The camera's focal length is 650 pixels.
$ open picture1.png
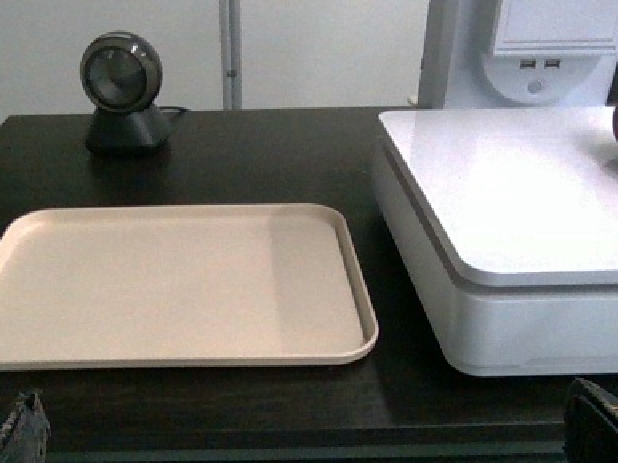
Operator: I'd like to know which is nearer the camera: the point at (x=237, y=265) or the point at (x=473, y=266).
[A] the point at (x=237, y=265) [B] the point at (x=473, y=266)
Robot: B
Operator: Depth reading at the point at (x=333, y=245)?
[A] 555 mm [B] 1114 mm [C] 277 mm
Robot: A
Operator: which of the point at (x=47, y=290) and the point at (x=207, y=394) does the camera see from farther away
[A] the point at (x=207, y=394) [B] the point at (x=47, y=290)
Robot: B
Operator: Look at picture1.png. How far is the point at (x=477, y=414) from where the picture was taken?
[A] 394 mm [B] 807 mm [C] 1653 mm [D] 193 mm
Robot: A
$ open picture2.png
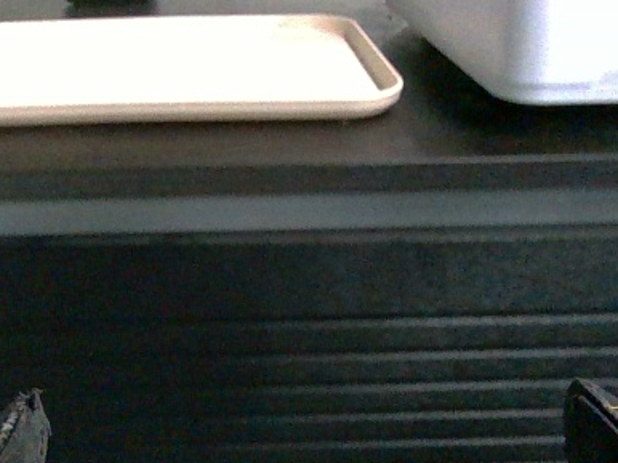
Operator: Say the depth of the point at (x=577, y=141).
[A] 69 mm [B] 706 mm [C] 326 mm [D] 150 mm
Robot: C
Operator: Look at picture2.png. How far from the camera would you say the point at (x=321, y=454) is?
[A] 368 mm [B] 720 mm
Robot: A
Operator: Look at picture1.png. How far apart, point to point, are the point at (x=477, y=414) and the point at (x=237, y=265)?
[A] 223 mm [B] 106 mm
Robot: A
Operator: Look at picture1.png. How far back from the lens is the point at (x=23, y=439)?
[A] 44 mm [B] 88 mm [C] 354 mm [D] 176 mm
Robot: B
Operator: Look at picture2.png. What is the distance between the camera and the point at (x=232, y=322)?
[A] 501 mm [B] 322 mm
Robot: B
